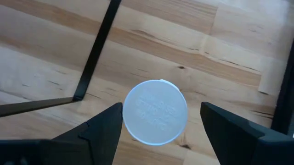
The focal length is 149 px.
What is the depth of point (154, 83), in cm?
10.0
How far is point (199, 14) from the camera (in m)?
0.174
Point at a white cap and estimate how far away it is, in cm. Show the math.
Pixel: (155, 112)
Edges: (122, 112), (187, 112)
Apparent size = 187 - 122 = 65 px
True size ≈ 4.2 cm
Depth = focal length * true size / apparent size = 149 * 4.2 / 65 = 9.6 cm
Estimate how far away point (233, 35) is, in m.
0.175
